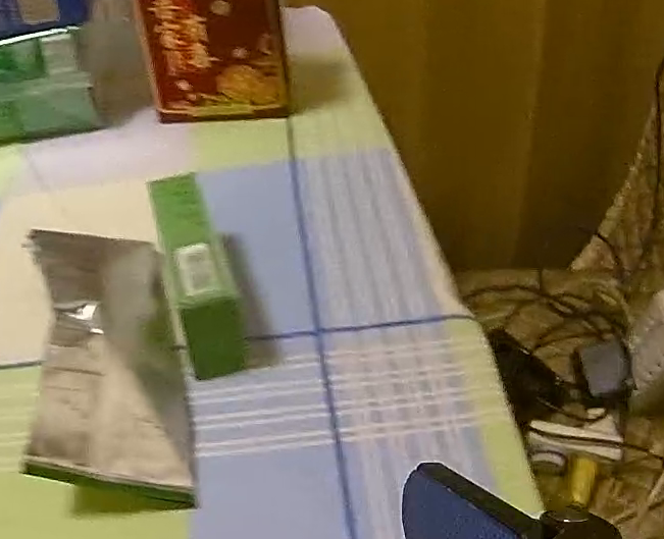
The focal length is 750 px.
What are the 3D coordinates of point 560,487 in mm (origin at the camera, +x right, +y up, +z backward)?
(235, -210, -719)

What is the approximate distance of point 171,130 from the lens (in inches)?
23.58

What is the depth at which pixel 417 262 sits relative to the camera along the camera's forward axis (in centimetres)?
47.5

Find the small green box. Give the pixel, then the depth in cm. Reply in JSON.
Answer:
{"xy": [203, 285], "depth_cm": 37.9}

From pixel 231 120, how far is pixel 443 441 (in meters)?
0.336

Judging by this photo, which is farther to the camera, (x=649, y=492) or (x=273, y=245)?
(x=649, y=492)

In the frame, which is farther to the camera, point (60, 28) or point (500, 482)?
point (60, 28)

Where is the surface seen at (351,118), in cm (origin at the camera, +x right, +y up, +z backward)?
(1.8, 11.9, -60.2)

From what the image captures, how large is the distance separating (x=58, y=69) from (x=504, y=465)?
43.4 cm

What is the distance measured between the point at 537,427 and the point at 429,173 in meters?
0.354

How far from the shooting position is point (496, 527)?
10.5 centimetres

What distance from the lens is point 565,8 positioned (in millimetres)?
834

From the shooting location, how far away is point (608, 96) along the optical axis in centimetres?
92.2

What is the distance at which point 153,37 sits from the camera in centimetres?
54.6

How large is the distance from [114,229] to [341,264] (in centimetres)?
15.8

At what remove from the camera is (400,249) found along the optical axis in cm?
48.4

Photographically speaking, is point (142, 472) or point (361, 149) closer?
point (142, 472)

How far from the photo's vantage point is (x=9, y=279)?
469 mm
